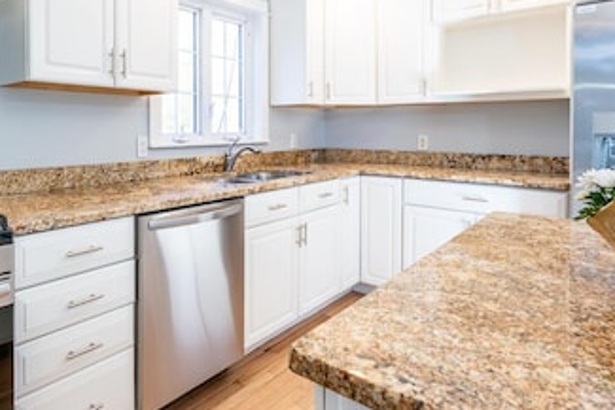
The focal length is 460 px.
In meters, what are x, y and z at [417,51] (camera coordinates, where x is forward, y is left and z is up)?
(3.25, -0.72, 1.07)

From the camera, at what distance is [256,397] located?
7.20ft

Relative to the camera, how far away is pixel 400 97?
3.35m

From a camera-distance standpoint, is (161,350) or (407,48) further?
(407,48)

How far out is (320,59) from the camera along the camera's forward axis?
10.8 feet

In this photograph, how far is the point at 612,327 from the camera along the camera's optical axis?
85 centimetres

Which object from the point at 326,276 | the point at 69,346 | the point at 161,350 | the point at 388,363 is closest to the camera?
the point at 388,363

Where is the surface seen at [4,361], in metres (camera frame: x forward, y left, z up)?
(1.23, 0.86, -0.44)

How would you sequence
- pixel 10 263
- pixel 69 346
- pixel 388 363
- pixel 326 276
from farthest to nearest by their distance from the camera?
pixel 326 276
pixel 69 346
pixel 10 263
pixel 388 363

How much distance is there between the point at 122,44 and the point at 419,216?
205 centimetres

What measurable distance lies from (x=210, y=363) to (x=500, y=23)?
9.34 feet

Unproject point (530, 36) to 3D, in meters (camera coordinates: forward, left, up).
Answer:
(3.22, -1.41, 1.13)

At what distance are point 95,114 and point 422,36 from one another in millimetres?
2244

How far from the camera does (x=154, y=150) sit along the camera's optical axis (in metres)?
2.49

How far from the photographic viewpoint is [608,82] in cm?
247

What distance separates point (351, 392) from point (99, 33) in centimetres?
174

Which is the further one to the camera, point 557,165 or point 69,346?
point 557,165

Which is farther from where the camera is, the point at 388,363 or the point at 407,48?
the point at 407,48

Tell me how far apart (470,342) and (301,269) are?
2.02 metres

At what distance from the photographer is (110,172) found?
2.23 m

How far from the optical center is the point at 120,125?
226 cm

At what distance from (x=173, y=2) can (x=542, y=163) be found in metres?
2.53

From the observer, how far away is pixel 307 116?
3.78 metres
